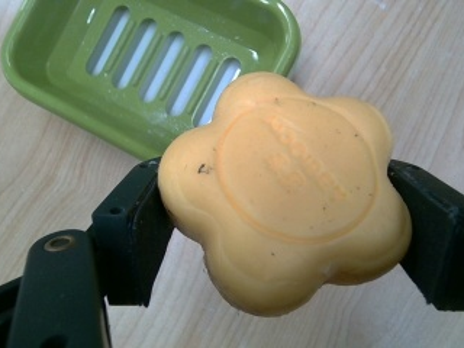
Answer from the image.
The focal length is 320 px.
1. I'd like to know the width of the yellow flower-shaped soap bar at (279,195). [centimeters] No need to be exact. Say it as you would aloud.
Five centimetres
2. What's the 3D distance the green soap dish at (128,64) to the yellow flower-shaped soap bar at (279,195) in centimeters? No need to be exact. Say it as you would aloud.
Fourteen centimetres
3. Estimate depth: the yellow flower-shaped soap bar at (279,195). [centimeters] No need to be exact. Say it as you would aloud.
Six centimetres
